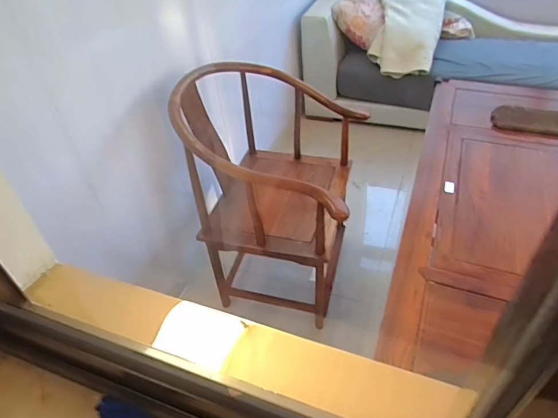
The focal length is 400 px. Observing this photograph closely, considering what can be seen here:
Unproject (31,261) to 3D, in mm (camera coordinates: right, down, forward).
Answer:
(-354, 76, 576)

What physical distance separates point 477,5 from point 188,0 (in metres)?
1.759

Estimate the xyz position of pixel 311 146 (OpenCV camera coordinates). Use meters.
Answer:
(0.176, -0.341, 2.208)

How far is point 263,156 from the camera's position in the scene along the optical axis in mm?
1648

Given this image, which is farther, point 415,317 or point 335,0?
point 335,0

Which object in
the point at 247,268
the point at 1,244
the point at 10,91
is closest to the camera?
the point at 1,244

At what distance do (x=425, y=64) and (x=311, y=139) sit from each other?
2.249 ft

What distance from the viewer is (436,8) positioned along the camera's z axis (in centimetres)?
226.9

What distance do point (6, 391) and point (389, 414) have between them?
17.34 inches

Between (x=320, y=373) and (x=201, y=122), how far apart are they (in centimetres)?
100.7

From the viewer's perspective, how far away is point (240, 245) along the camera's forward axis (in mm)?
1329

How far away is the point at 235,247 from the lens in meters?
1.354

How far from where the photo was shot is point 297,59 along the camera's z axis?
2.211m

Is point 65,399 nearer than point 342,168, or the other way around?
point 65,399

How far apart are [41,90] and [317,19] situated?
1531mm

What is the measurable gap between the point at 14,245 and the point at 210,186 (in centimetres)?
112.3

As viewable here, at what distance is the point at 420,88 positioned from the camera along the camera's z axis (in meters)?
2.060

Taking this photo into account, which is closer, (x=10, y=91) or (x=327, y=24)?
(x=10, y=91)

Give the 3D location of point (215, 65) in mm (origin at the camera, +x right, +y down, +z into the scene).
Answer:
(-207, -471, 1320)

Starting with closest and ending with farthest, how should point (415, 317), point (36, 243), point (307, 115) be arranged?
point (36, 243), point (415, 317), point (307, 115)

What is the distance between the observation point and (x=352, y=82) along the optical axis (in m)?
2.253

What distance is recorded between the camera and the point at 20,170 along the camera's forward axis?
1002 mm

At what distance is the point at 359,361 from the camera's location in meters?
0.480
